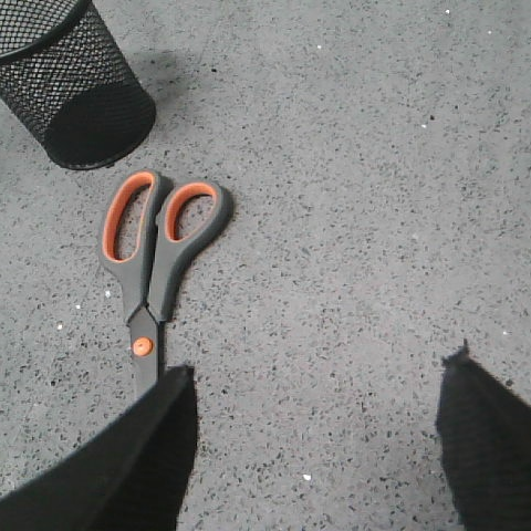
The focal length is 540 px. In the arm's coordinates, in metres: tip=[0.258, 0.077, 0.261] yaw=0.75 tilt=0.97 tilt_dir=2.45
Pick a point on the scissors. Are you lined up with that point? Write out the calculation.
Scissors: at (148, 276)
Going straight down, the gripper lands at: (391, 512)
Gap right in the picture: about -0.124 m
Gap up in the picture: about 0.128 m
Picture right, in the arm's axes = (cos(yaw), sin(yaw)) = (cos(0.75), sin(0.75)) = (0.732, 0.682)
Picture up, in the arm's axes = (-sin(yaw), cos(yaw)) = (-0.682, 0.732)
Move = gap right * picture right + gap up * picture up = -0.124 * (0.732, 0.682) + 0.128 * (-0.682, 0.732) = (-0.178, 0.009) m
Goal = tip + move = (0.258, 0.077) + (-0.178, 0.009) = (0.080, 0.086) m
Length of the move = sqrt((-0.178)^2 + 0.009^2) = 0.178 m
Lined up (within 0.02 m)? 0.178 >= 0.02, so no
